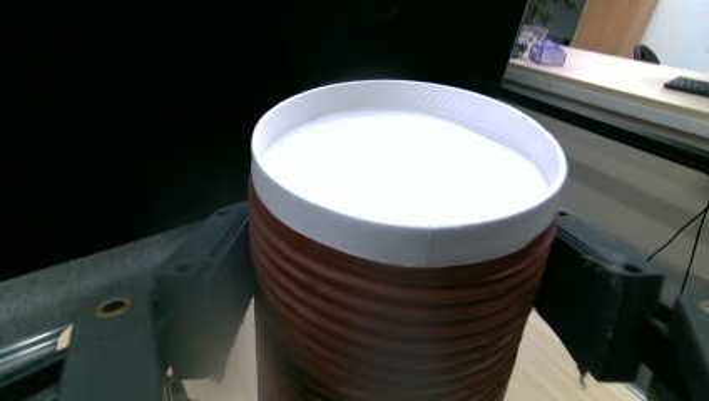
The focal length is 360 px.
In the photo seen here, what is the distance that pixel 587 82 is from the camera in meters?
1.264

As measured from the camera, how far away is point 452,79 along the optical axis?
1197mm

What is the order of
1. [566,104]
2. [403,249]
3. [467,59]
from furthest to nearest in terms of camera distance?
1. [467,59]
2. [566,104]
3. [403,249]

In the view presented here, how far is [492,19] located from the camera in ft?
3.710

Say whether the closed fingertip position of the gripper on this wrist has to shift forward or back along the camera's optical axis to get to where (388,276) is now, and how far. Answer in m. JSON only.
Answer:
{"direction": "back", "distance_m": 0.053}

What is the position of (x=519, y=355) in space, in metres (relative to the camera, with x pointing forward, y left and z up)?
(0.478, -0.219, -0.206)

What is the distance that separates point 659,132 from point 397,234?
144.1cm

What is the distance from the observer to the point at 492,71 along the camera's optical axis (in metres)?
1.210

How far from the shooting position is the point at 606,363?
72mm

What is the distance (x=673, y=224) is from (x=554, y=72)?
0.656m

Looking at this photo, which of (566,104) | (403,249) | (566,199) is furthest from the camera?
(566,199)

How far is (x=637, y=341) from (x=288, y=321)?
68mm

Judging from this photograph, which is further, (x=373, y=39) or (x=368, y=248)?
(x=373, y=39)

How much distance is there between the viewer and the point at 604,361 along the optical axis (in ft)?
0.235

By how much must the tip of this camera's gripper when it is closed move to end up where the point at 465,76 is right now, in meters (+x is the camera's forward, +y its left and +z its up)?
(1.069, -0.355, 0.411)

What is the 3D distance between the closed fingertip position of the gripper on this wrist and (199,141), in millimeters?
1277

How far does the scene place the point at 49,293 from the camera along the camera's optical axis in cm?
137.4

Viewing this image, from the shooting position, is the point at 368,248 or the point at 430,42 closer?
the point at 368,248

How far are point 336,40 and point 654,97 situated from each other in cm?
104.2

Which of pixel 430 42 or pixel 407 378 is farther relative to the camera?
pixel 430 42

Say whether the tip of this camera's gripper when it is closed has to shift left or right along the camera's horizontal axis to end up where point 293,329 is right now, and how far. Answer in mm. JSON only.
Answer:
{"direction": "left", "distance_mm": 20}

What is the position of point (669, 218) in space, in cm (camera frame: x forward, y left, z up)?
(118.5, -103.8, -6.0)

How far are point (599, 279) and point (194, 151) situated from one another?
1.346 meters

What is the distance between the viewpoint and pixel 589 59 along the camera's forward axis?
1.579 m

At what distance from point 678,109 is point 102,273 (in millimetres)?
2097

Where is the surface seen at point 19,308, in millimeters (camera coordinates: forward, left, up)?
(1318, 1221, -396)

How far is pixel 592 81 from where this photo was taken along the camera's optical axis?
1.285 metres
